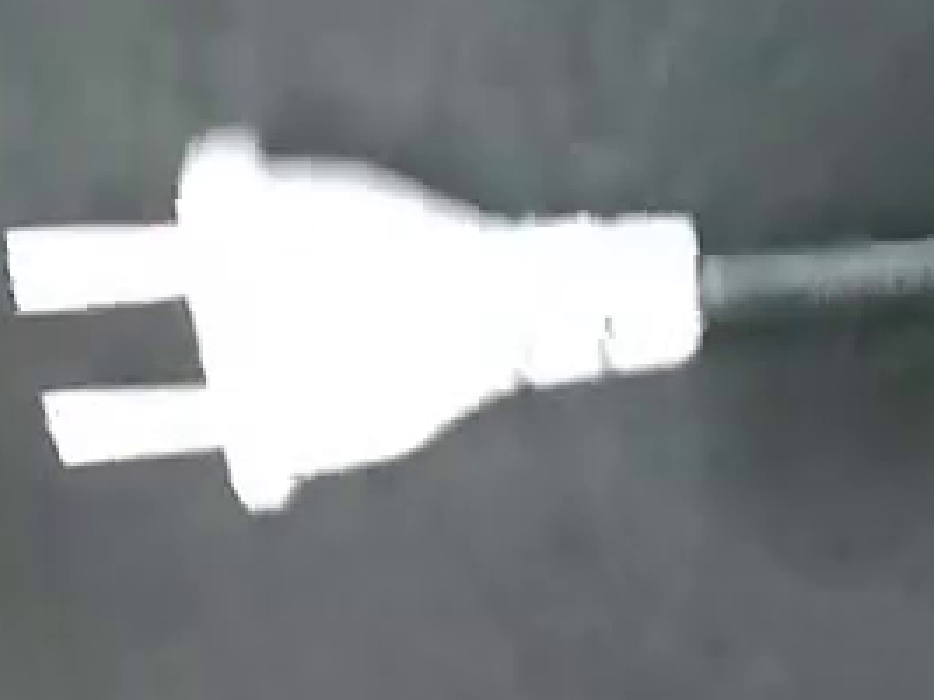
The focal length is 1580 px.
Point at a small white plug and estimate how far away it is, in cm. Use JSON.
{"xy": [365, 309], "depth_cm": 13.3}
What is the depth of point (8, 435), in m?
0.14
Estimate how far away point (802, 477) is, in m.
0.14
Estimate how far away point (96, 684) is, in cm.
15.5
